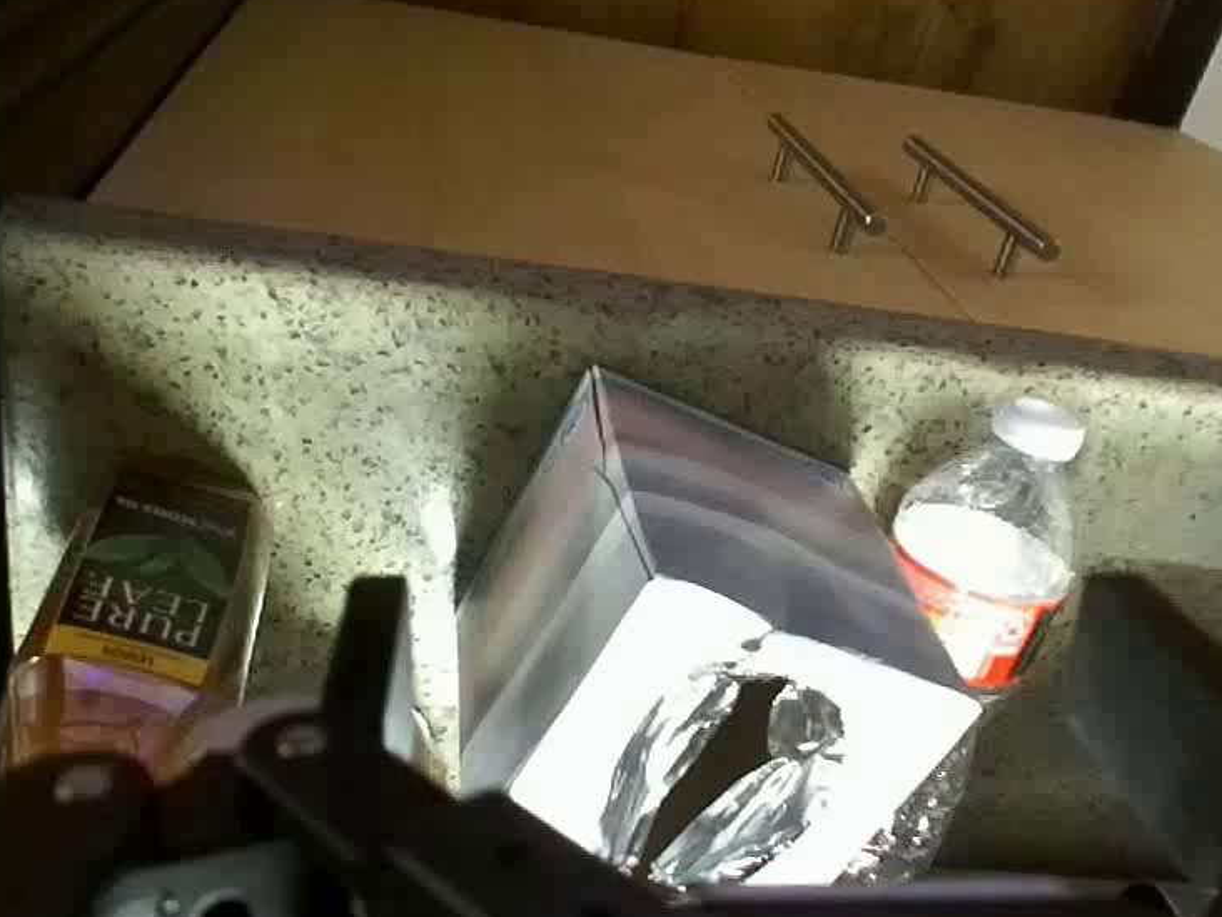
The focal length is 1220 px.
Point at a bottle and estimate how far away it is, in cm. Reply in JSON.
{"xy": [985, 513], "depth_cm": 42.2}
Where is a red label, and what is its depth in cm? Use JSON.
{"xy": [985, 627], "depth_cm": 42.2}
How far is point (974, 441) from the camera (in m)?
0.46
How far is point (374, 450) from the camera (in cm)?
43.9
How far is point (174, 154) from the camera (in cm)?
58.3
